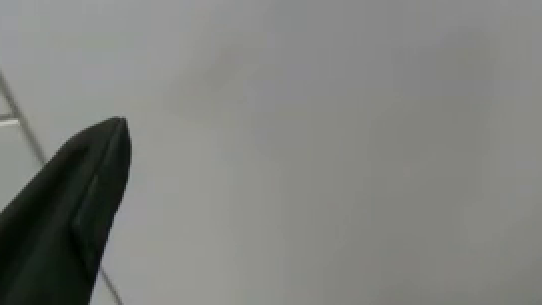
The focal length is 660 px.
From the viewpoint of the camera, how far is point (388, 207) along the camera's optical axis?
0.305 metres

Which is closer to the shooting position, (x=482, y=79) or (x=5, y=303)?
(x=5, y=303)

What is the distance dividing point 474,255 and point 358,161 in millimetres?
118

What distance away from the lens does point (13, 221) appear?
9.9 centimetres

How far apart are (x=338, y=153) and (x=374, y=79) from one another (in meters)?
0.040

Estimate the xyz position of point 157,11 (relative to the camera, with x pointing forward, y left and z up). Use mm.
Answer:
(211, 35, 44)

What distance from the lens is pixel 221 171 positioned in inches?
10.57

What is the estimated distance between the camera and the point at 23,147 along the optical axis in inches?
9.64

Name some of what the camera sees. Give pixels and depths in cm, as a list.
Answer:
- closed cabinet door [398,109]: 25.7 cm

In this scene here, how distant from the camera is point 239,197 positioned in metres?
0.283

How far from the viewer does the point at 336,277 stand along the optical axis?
13.45 inches

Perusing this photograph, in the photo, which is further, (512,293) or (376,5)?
(512,293)

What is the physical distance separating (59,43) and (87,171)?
115 millimetres

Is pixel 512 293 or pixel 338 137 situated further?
pixel 512 293

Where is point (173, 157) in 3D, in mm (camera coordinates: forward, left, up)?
(259, 37, -2)

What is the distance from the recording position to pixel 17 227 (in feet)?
0.325

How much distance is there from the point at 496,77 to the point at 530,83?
0.017 meters

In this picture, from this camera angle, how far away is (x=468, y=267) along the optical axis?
0.358m
